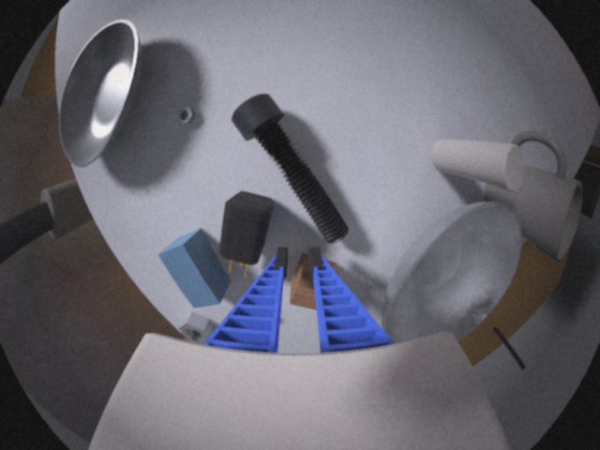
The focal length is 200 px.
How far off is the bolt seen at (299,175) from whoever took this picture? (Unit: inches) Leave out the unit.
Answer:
4.9
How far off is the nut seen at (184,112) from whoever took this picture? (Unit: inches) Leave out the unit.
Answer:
4.9
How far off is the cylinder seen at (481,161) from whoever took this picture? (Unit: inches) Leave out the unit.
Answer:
3.2
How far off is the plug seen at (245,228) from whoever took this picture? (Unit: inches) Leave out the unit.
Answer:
4.8
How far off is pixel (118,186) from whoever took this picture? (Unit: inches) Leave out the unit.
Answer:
5.8
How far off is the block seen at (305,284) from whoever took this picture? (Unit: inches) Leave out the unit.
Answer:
5.7
